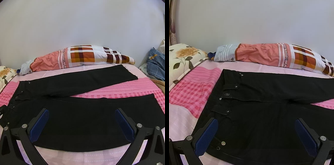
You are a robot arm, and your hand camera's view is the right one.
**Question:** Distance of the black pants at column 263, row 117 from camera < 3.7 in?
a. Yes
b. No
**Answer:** b

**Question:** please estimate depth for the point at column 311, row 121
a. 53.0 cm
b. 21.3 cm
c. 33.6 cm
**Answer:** b

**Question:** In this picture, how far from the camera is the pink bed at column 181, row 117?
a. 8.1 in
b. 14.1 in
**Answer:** a

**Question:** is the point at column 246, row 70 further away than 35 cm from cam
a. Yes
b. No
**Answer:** a

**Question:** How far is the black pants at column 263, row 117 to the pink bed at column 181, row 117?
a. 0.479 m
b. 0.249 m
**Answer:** b

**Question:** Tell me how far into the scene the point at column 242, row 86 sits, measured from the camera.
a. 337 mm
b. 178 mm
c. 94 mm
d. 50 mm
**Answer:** a

